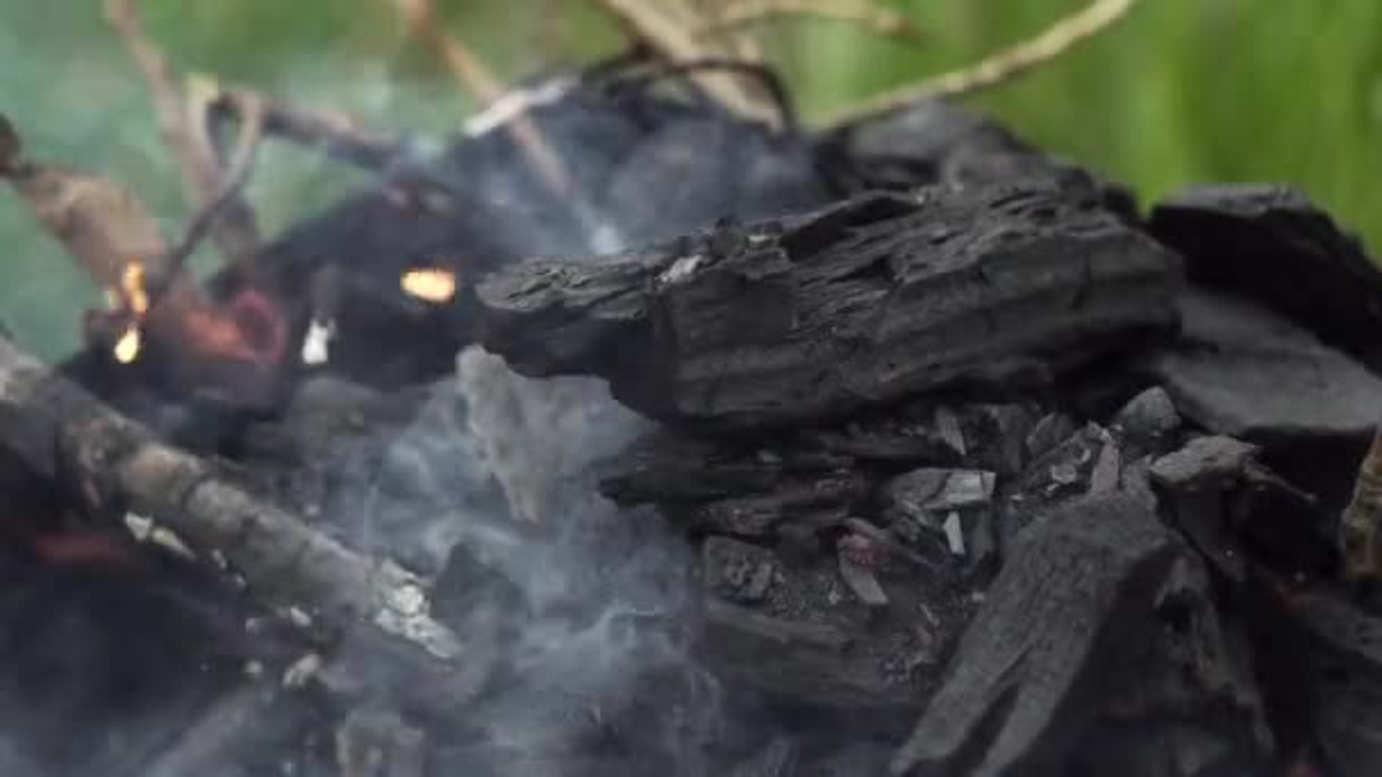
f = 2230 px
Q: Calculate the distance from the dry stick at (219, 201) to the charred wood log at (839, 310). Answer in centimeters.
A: 19 centimeters.
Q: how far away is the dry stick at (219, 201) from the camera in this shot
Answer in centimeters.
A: 55 centimeters.
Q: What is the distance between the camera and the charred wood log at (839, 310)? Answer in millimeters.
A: 433 millimeters.
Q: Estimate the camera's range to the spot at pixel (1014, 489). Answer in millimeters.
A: 425 millimeters.
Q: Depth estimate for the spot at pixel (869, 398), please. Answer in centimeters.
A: 43 centimeters.
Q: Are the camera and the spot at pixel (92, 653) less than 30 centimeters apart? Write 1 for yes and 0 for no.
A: 0
